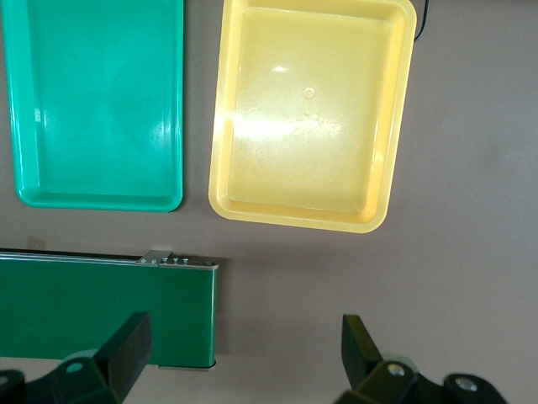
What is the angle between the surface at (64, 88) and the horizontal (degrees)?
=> 0°
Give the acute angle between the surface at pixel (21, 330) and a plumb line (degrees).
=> 88°
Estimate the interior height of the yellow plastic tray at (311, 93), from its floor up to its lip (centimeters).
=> 2.7 cm
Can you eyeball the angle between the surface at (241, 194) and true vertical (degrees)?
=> 88°
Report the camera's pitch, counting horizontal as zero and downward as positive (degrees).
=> 82°
